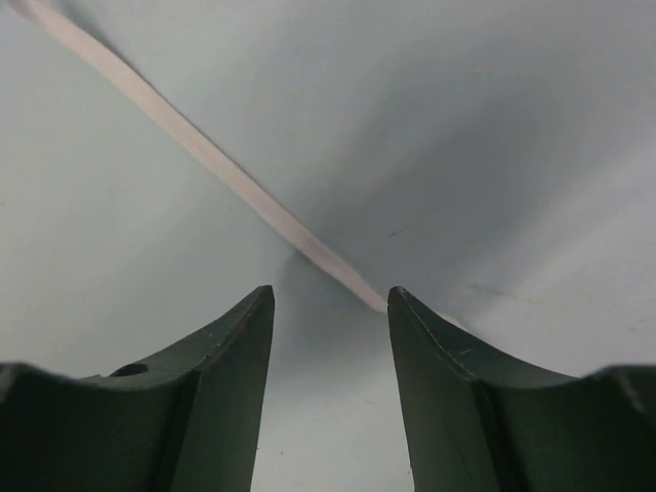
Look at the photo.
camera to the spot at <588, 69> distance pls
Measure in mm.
144 mm, roughly.
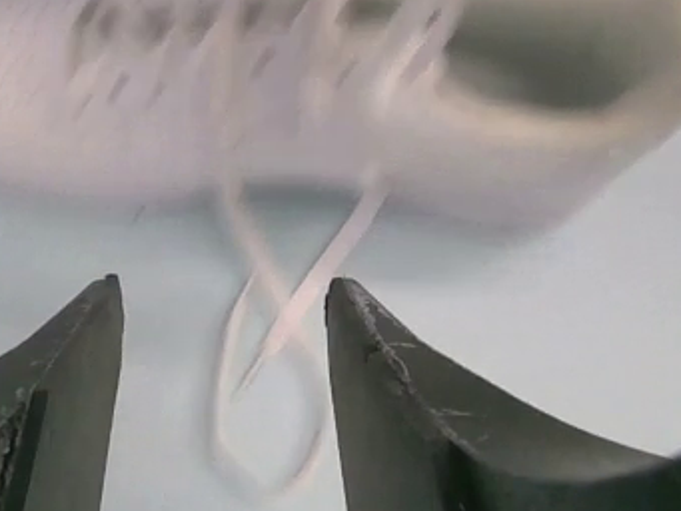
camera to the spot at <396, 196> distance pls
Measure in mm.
304 mm, roughly.
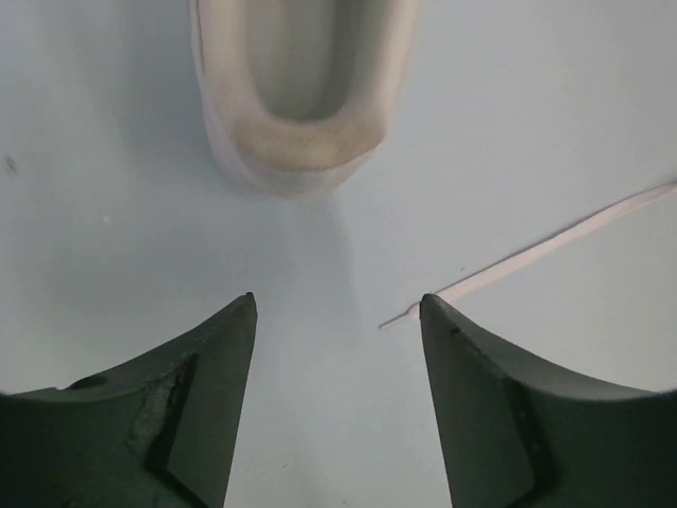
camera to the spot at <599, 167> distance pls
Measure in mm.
246 mm, roughly.
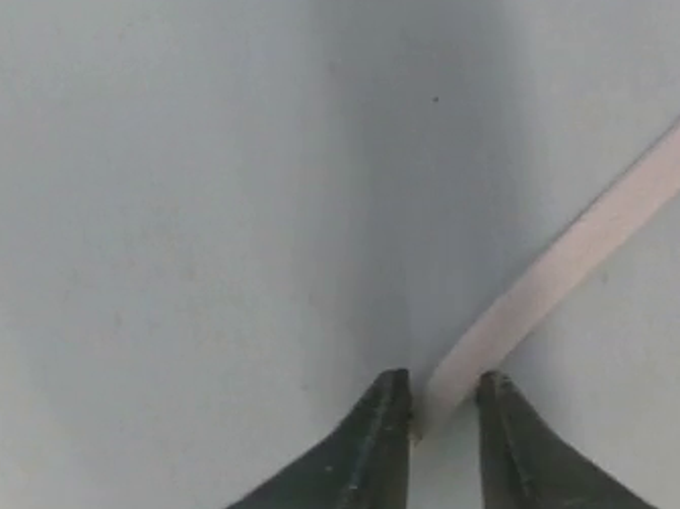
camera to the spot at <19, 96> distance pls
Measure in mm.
160 mm, roughly.
